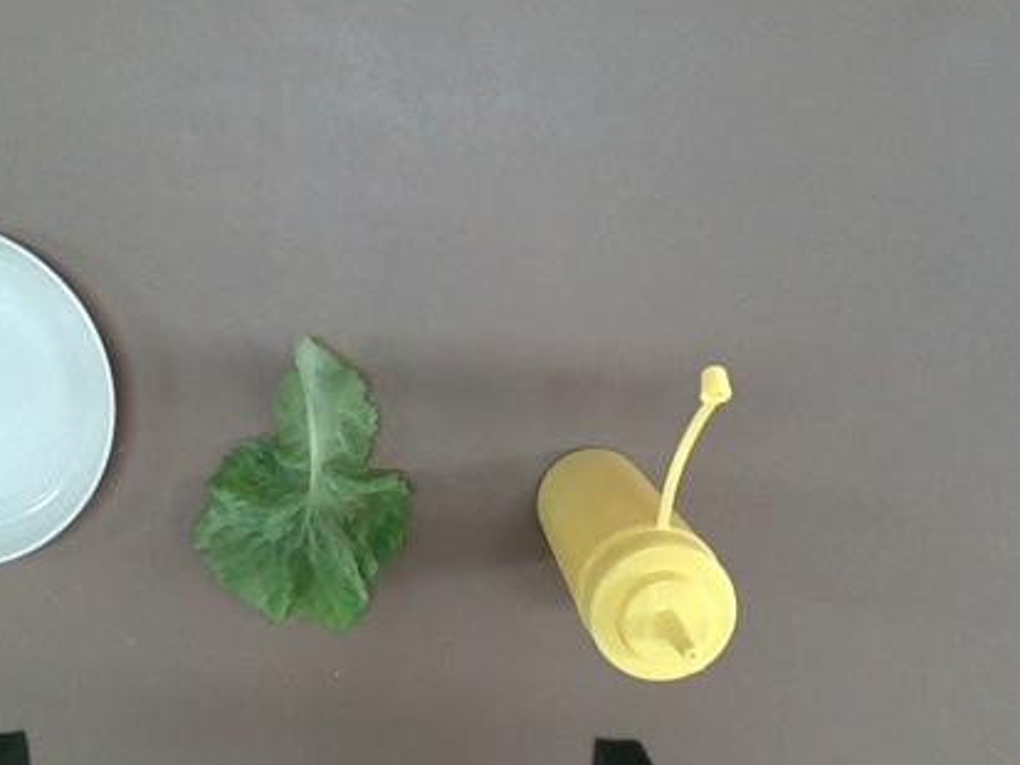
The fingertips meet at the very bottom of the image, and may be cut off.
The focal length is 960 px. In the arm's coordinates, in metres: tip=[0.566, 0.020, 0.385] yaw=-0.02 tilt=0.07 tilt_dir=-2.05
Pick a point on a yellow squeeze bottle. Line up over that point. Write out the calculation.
Yellow squeeze bottle: pixel (650, 586)
Spot straight below the gripper: (379, 398)
Gap right in the picture ≈ 0.114 m
Gap up in the picture ≈ -0.050 m
Picture right, in the arm's axes = (cos(yaw), sin(yaw)) = (cos(-0.02), sin(-0.02)) = (1.000, -0.020)
Picture up, in the arm's axes = (-sin(yaw), cos(yaw)) = (0.020, 1.000)
Move = gap right × picture right + gap up × picture up = 0.114 × (1.000, -0.020) + (-0.050) × (0.020, 1.000) = (0.113, -0.052) m
New position = tip + move = (0.566, 0.020) + (0.113, -0.052) = (0.679, -0.032) m
Length of the move = √(0.113² + (-0.052)²) = 0.124 m
Already lined up (within 0.02 m)? 0.124 ≥ 0.02, so no
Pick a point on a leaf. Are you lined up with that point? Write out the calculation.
Leaf: pixel (297, 529)
Spot straight below the gripper: (379, 398)
Gap right in the picture ≈ -0.047 m
Gap up in the picture ≈ -0.072 m
Picture right, in the arm's axes = (cos(yaw), sin(yaw)) = (cos(-0.02), sin(-0.02)) = (1.000, -0.020)
Picture up, in the arm's axes = (-sin(yaw), cos(yaw)) = (0.020, 1.000)
Move = gap right × picture right + gap up × picture up = -0.047 × (1.000, -0.020) + (-0.072) × (0.020, 1.000) = (-0.048, -0.071) m
New position = tip + move = (0.566, 0.020) + (-0.048, -0.071) = (0.518, -0.051) m
Length of the move = √((-0.048)² + (-0.071)²) = 0.086 m
Lined up (within 0.02 m)? 0.086 ≥ 0.02, so no
